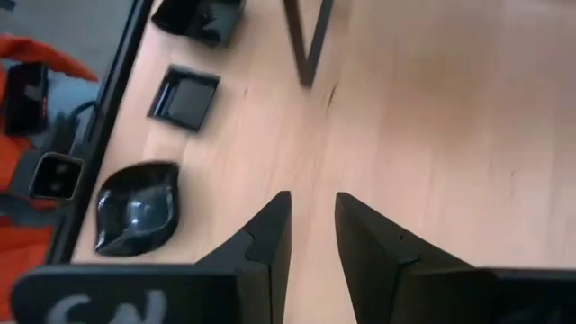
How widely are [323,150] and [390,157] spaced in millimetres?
60

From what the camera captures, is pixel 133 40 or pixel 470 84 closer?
pixel 470 84

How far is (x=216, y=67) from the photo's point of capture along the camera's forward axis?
0.314 metres

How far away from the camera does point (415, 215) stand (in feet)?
0.824

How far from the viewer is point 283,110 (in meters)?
0.291

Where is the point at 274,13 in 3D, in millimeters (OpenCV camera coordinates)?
(-13, -157, 315)

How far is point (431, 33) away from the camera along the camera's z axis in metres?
0.280

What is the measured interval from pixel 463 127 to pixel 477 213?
0.248 ft

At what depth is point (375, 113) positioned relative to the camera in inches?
10.80

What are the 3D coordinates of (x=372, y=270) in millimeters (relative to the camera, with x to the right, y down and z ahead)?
(22, 28, 73)

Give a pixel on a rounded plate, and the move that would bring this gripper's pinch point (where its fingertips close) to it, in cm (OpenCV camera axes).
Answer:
(136,207), offset (-15.8, 2.8, 17.8)

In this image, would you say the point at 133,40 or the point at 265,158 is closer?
the point at 265,158

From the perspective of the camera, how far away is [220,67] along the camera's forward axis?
0.313m

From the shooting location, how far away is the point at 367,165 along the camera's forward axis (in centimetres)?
26.6

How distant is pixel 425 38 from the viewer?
28.1cm

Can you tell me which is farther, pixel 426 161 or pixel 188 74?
pixel 188 74

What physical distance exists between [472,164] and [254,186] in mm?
195

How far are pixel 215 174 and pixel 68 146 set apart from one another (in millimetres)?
153
